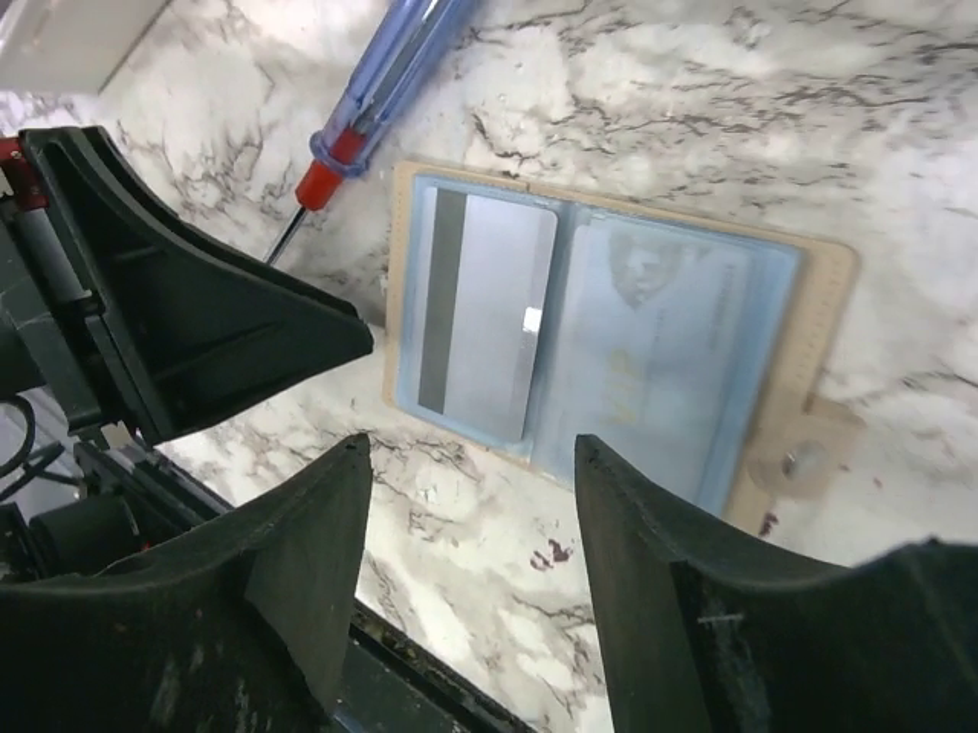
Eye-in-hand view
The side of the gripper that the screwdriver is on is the left.
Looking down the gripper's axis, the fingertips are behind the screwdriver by 0.13 m.
